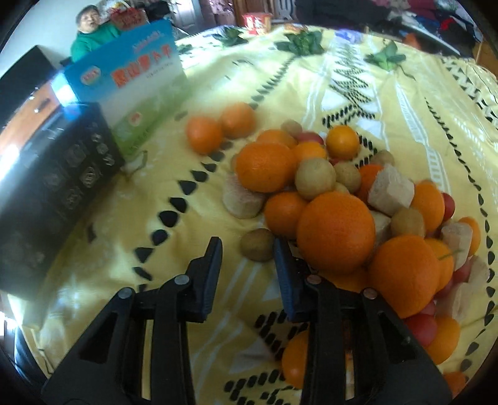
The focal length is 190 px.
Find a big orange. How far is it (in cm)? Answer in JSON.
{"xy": [336, 232], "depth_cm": 7.9}
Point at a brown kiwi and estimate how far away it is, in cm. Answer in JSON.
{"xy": [257, 245], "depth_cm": 11.4}
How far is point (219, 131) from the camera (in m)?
0.182
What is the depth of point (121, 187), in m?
0.173
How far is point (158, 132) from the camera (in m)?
0.221
